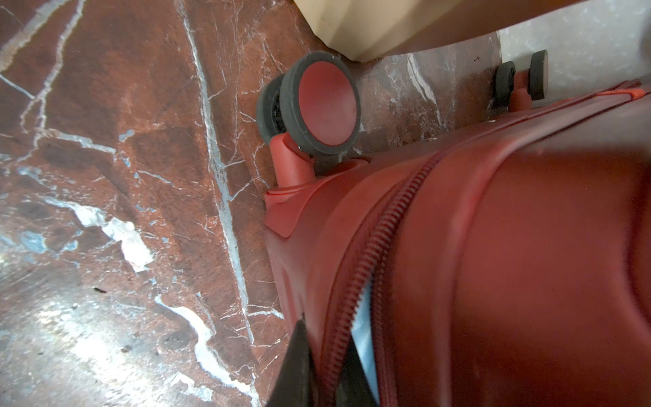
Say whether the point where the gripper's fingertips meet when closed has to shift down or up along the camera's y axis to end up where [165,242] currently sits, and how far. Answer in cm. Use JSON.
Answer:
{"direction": "up", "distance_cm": 2.7}

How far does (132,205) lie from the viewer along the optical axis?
131mm

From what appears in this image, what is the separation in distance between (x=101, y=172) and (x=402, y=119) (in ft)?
0.79

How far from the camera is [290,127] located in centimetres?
12.0

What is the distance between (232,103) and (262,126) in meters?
0.03

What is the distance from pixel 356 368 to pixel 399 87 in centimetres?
23.3

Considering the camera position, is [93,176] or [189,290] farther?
[189,290]

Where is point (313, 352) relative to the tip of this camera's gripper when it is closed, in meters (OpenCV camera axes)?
(-0.003, -0.009, -0.028)

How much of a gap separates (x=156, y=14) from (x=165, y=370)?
0.664 ft

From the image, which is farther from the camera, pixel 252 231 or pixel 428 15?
pixel 252 231

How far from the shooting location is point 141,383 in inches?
5.63

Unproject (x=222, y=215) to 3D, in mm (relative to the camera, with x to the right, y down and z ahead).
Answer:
(-70, 8, 156)

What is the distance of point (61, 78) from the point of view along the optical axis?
111 mm

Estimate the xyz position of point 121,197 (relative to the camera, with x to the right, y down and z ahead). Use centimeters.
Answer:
(-11.4, -0.3, 12.8)

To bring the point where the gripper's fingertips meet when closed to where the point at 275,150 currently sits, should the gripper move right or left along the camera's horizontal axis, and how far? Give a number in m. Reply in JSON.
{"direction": "left", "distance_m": 0.029}

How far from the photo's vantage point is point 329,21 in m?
0.15

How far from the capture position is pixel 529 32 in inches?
12.13

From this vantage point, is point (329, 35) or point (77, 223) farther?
point (329, 35)

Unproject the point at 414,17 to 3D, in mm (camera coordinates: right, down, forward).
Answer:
(47, -91, 119)

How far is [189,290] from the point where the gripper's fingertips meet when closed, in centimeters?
10.5

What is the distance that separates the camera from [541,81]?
0.907ft

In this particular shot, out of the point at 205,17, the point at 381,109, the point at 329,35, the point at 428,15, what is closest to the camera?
the point at 428,15

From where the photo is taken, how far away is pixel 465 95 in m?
0.29

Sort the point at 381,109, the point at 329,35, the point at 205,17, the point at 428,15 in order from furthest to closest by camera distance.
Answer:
the point at 381,109 > the point at 329,35 > the point at 205,17 > the point at 428,15

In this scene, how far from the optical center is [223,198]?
0.510 feet

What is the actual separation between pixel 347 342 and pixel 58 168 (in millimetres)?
158

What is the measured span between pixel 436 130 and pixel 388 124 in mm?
78
